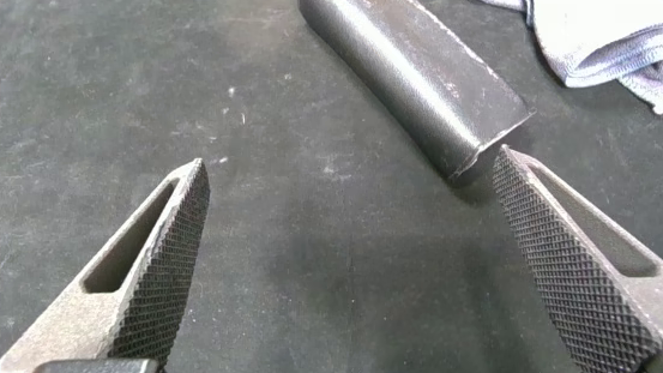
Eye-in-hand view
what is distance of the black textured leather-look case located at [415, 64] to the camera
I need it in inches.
9.0 inches.

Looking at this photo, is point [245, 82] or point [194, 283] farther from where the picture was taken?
Point [245, 82] is the farther one.

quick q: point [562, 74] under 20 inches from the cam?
Yes

